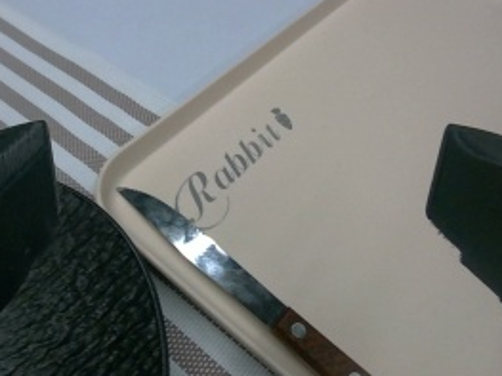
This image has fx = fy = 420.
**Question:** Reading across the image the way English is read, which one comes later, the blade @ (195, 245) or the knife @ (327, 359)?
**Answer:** The knife

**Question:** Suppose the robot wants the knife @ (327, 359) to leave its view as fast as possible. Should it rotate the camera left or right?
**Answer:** Left

